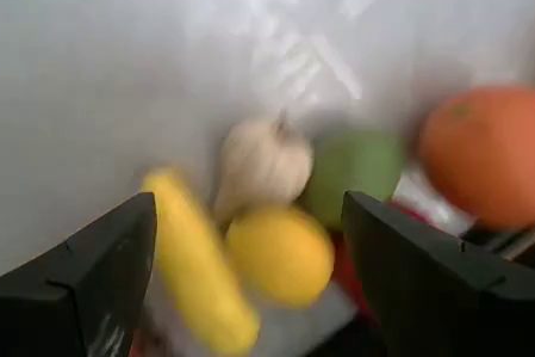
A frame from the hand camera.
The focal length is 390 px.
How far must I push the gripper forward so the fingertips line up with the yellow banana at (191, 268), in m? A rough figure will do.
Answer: 0.08 m.
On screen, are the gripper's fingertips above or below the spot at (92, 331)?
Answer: Above.
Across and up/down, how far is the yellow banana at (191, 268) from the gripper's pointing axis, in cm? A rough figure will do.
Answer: Left: 2 cm, then down: 8 cm.
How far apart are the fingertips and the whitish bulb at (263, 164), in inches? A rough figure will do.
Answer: 3 in.
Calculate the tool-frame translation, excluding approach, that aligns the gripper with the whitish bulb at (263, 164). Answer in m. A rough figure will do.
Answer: Right: 0.01 m, then down: 0.02 m.
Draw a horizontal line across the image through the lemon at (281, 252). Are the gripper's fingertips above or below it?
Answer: Above.
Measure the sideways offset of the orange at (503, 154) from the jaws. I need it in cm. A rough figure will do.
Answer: Right: 14 cm.
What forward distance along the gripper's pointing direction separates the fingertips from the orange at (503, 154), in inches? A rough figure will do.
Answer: 3 in.
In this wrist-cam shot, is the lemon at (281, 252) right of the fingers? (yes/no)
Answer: Yes.
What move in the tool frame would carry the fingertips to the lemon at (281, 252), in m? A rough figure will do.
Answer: Right: 0.03 m, then down: 0.07 m, then forward: 0.08 m.
